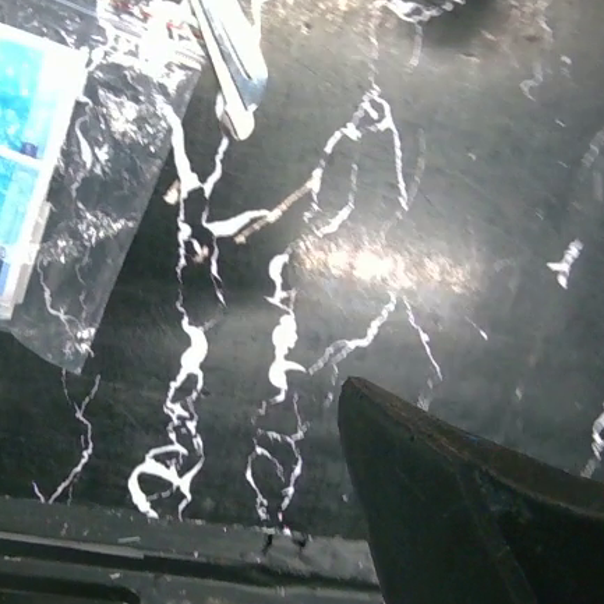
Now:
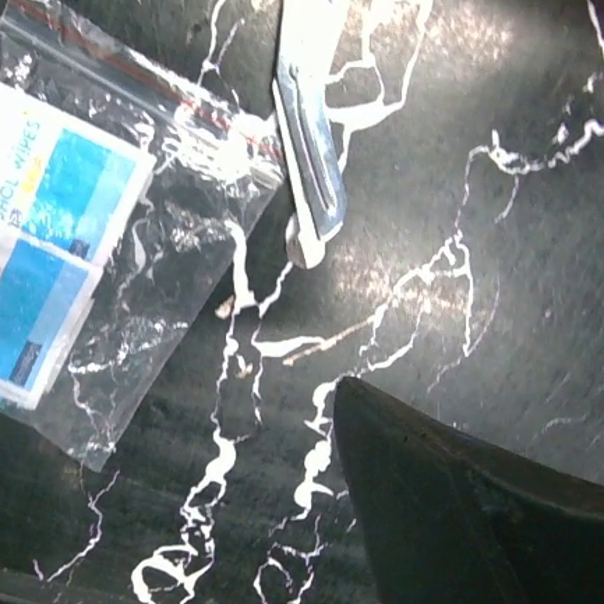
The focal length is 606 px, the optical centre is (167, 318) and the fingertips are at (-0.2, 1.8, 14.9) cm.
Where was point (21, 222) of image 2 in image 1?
out of view
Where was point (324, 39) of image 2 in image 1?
out of view
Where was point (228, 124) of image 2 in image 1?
[146, 13]
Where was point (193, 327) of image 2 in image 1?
[146, 216]
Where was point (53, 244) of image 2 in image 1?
[4, 147]
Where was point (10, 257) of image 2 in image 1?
out of view
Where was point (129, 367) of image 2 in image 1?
[92, 266]
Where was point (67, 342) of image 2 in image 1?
[31, 246]
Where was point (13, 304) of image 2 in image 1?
out of view
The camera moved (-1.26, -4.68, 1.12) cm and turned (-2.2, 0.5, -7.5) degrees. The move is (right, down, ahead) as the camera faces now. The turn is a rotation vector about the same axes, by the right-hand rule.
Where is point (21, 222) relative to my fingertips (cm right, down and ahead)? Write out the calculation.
Match in image 1: out of view, so can't triangulate
Estimated depth ≈ 17.9 cm
Right of the camera = (x − centre x) × depth / focal length = (21 − 167) × 17.9 / 606 = -4.3 cm
Down from the camera = (y − centre y) × depth / focal length = (222 − 318) × 17.9 / 606 = -2.8 cm
Offset = (right, down, depth) − fingertips = (-4.3, -2.8, 17.9) − (-0.2, 1.8, 14.9) = (-4.1, -4.6, 3.0) cm
If I closed now, would that point be between the fingertips? no
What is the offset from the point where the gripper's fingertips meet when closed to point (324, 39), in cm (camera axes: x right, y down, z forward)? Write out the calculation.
Match in image 1: out of view, so can't triangulate
Estimated depth ≈ 15.8 cm
Right of the camera = (x − centre x) × depth / focal length = (324 − 167) × 15.8 / 606 = 4.1 cm
Down from the camera = (y − centre y) × depth / focal length = (39 − 318) × 15.8 / 606 = -7.3 cm
Offset = (right, down, depth) − fingertips = (4.1, -7.3, 15.8) − (-0.2, 1.8, 14.9) = (4.3, -9.1, 0.9) cm
If I closed now, would that point be between the fingertips? no
